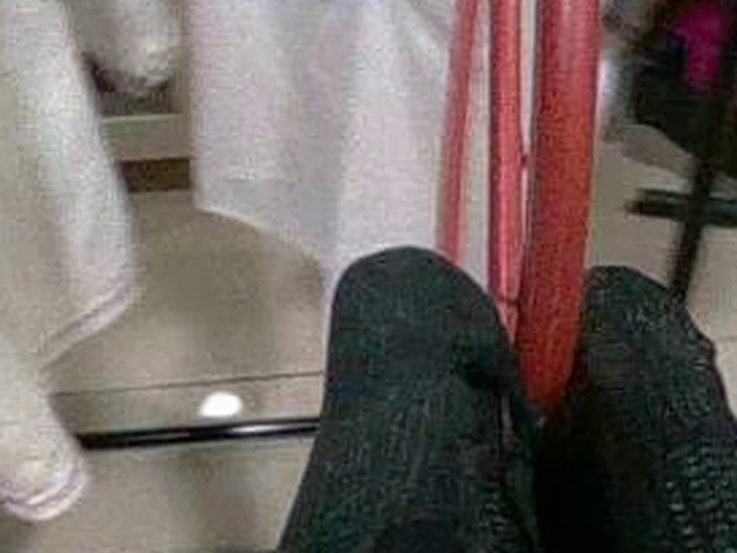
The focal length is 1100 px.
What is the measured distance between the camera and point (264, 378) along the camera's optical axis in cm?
108.4

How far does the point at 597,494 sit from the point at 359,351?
19mm

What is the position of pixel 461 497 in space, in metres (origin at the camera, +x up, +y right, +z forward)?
(-0.012, 0.005, 0.063)

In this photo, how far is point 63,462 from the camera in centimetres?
59.1

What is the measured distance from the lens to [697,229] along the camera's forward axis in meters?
0.796

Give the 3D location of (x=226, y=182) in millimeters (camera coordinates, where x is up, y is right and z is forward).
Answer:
(70, -106, 824)

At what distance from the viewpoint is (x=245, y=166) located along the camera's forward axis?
0.807 meters

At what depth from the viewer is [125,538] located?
955 millimetres

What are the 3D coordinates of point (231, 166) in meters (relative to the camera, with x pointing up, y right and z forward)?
(0.080, -0.100, 0.811)

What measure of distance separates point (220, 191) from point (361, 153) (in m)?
0.180

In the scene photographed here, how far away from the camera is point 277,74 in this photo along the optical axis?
28.98 inches

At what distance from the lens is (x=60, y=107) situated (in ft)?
2.084

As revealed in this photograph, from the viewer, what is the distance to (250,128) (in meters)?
0.779

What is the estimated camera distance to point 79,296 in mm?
659

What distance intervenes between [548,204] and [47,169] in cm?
59.0

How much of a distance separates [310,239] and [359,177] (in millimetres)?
128

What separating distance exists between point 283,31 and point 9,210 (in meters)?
0.211
